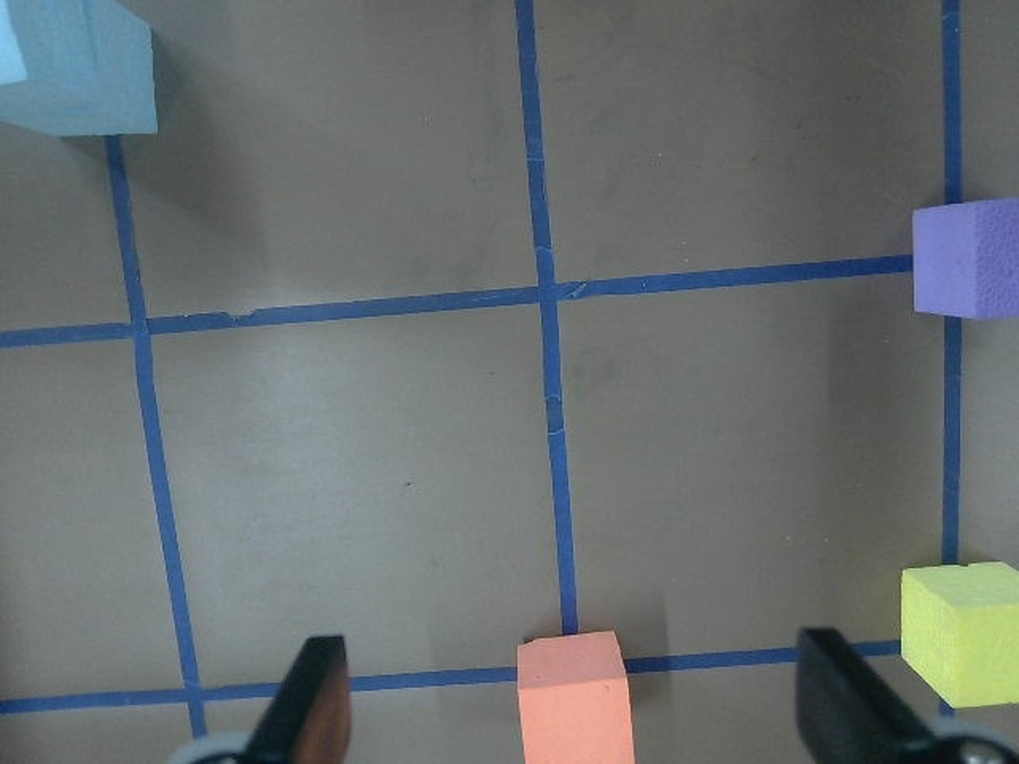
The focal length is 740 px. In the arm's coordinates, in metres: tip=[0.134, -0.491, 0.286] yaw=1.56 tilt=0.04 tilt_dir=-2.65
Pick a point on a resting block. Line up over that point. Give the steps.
Resting block: at (960, 611)
Spot straight below the gripper: (542, 439)
Offset right in the picture ~ 0.226 m
Offset up in the picture ~ -0.092 m
Picture right, in the arm's axes = (cos(yaw), sin(yaw)) = (cos(1.56), sin(1.56)) = (0.011, 1.000)
Picture up, in the arm's axes = (-sin(yaw), cos(yaw)) = (-1.000, 0.011)
Move = offset right * picture right + offset up * picture up = 0.226 * (0.011, 1.000) + (-0.092) * (-1.000, 0.011) = (0.094, 0.225) m
New position = tip + move = (0.134, -0.491) + (0.094, 0.225) = (0.228, -0.266) m
Length of the move = sqrt(0.094**2 + 0.225**2) = 0.244 m
Lined up to begin with (within 0.02 m)? 0.244 >= 0.02, so no
